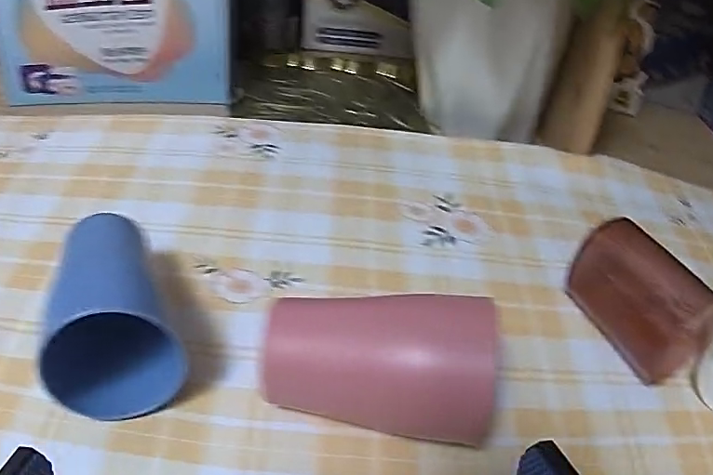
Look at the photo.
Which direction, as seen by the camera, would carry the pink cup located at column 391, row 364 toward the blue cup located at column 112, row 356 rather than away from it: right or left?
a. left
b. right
a
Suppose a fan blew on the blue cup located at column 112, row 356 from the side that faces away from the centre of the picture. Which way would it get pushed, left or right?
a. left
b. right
b
